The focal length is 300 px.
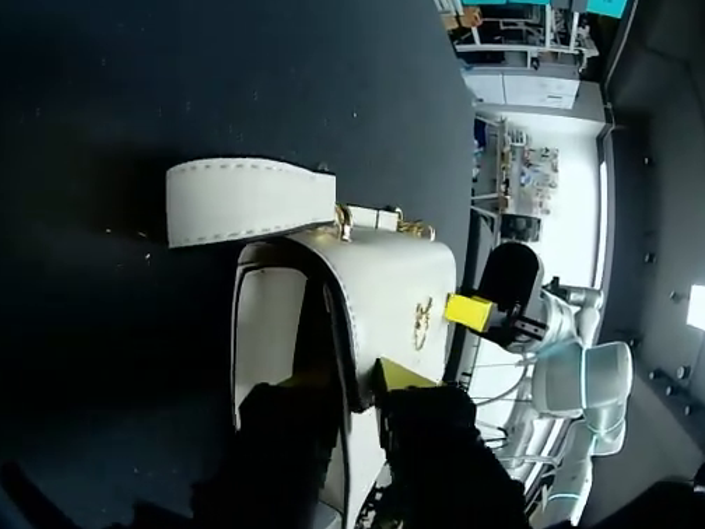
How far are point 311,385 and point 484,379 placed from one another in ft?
17.43

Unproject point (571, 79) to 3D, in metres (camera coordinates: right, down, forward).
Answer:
(2.924, -2.452, 2.542)

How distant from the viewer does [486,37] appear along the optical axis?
99.14 inches

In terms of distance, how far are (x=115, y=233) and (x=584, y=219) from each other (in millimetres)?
5701

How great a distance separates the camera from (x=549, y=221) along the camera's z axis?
4234 millimetres

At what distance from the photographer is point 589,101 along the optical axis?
10.502ft

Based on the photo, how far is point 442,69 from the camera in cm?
35.7

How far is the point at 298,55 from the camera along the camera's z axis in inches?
4.62

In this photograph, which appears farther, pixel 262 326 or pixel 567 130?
pixel 567 130

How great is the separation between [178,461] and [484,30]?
398.7 cm

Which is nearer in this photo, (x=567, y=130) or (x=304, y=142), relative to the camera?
(x=304, y=142)

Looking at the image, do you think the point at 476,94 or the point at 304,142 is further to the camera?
the point at 476,94

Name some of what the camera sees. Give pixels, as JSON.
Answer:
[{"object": "white strap", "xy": [246, 199]}]

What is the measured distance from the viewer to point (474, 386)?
455.4 cm

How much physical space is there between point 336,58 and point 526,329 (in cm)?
28.5

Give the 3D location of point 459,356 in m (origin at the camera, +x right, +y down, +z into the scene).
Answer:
(0.423, 0.367, 1.087)

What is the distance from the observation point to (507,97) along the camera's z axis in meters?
3.54

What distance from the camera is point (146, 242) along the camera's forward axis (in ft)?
0.25
